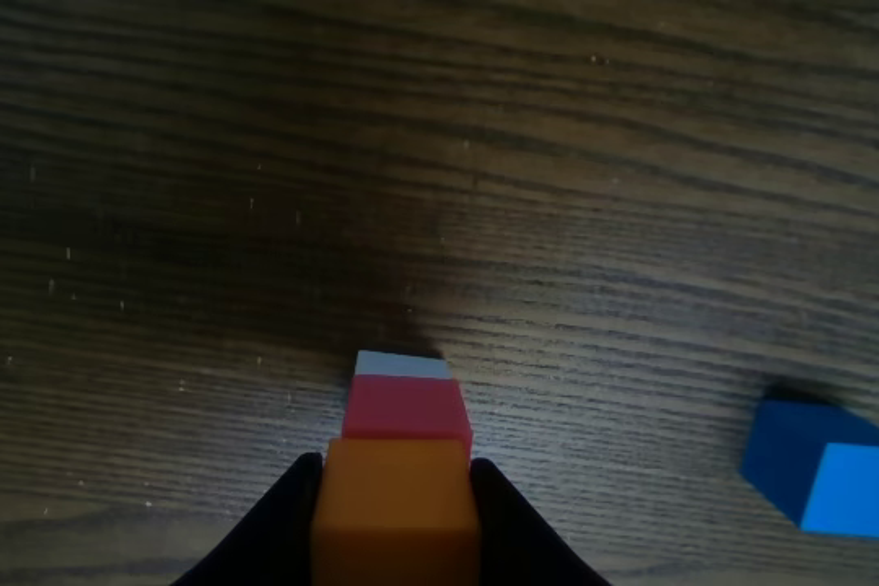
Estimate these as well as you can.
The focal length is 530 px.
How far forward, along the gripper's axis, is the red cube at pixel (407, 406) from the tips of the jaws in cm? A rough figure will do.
2 cm
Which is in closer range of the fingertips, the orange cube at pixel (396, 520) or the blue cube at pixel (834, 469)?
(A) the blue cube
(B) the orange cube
B
